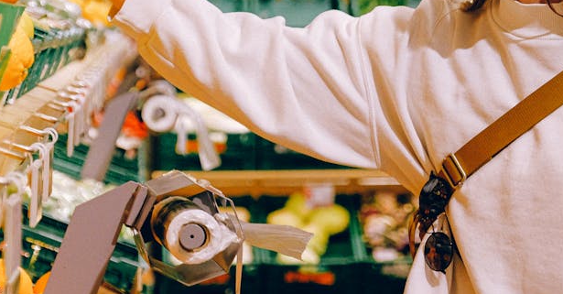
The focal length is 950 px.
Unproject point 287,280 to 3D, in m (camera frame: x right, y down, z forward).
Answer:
(0.03, 0.60, 4.32)

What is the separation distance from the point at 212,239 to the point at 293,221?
3.30 meters

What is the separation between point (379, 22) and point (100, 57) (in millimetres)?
1177

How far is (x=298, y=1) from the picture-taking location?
464cm

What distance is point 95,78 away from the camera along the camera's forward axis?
2188 mm

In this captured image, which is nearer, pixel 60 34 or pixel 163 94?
pixel 60 34

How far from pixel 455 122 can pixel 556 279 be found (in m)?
0.30

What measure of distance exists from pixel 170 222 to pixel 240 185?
11.2ft

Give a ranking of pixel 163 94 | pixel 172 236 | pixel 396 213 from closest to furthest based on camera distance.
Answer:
1. pixel 172 236
2. pixel 163 94
3. pixel 396 213

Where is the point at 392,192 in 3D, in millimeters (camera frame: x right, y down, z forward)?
(549, 227, 4698)

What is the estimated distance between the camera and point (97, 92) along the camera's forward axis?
2.41m

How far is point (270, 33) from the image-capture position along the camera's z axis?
5.38ft

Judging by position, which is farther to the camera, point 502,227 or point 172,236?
point 502,227

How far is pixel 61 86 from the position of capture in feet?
5.42

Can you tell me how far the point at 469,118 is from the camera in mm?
1559

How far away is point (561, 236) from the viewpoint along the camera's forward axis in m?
1.46

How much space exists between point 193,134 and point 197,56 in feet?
9.54

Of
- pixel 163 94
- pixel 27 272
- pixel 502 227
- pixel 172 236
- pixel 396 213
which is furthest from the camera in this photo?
pixel 396 213

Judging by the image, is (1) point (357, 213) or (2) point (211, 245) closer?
(2) point (211, 245)

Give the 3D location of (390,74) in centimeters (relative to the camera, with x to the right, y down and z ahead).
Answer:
(19, -13, 166)

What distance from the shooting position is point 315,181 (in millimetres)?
4531

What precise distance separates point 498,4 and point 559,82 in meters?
0.22

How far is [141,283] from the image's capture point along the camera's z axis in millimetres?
2240
